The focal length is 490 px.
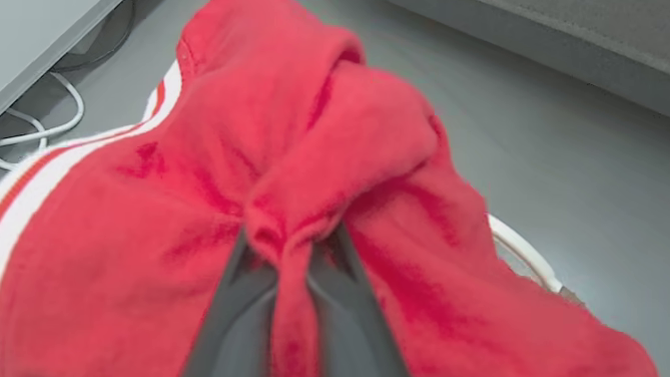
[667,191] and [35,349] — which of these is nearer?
[35,349]

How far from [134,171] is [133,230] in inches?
0.68

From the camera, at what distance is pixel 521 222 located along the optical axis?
1.528 ft

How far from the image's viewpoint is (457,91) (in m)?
0.54

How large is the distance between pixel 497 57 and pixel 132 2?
1.560ft

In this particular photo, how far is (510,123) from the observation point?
1.691ft

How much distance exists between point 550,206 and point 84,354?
0.45m

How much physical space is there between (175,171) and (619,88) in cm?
44.9

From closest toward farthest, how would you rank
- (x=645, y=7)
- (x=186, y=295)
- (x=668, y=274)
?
(x=186, y=295), (x=645, y=7), (x=668, y=274)

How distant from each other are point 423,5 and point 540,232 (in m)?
0.25

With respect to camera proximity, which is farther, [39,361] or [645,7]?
[645,7]

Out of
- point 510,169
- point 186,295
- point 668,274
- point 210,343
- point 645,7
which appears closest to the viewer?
point 210,343

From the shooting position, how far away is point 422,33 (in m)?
0.58

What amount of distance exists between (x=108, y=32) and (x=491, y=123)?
48.1 centimetres

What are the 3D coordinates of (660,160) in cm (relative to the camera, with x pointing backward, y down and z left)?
(-47.7, -2.7, -30.8)

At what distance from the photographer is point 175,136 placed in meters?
0.11

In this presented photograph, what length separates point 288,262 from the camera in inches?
2.92

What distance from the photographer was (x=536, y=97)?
0.53 metres

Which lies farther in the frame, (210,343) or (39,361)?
(39,361)

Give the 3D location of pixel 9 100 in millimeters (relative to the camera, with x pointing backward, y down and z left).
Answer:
(-515, -97, 361)

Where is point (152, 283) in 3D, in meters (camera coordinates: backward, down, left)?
(-0.094, 0.018, 0.036)

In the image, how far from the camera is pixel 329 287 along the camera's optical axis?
0.07m

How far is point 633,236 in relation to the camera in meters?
0.45
